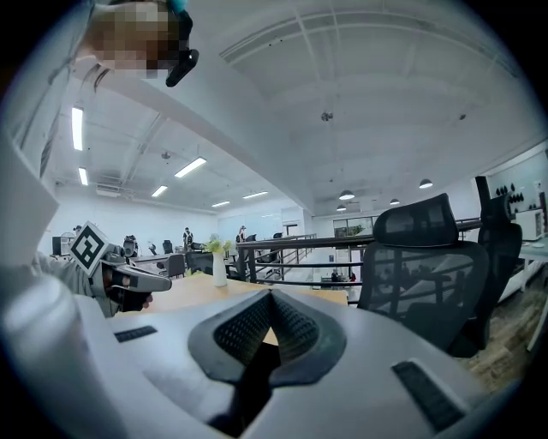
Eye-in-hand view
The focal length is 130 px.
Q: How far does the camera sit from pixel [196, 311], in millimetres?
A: Close to 62 millimetres.
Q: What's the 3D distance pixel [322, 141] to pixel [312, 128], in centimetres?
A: Looks like 55.4 centimetres.
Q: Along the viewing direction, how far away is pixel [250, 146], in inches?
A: 62.1 inches or so.
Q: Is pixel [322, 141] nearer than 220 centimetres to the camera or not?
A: Nope.
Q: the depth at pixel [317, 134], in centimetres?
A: Estimated at 263.2 centimetres.
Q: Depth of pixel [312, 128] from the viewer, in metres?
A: The depth is 2.469 metres.
